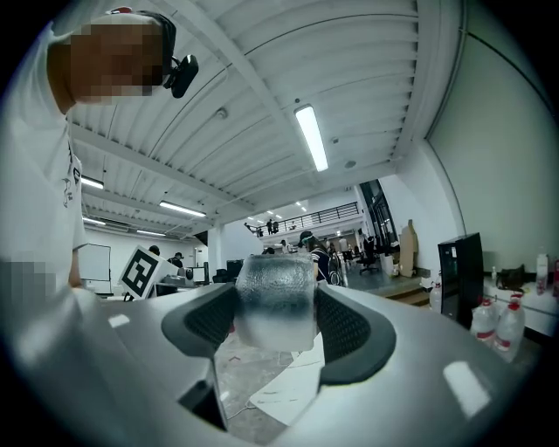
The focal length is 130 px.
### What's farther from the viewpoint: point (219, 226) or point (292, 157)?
I'd go with point (219, 226).

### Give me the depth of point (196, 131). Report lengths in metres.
The depth is 1.38 meters.

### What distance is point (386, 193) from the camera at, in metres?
Close to 3.28 meters.

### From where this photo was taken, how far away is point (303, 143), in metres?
Maybe 1.89 meters.

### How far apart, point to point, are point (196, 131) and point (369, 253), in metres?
roughly 5.24 meters

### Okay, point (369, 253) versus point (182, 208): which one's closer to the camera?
It's point (182, 208).

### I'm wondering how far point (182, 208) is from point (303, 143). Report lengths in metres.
Close to 2.83 meters.

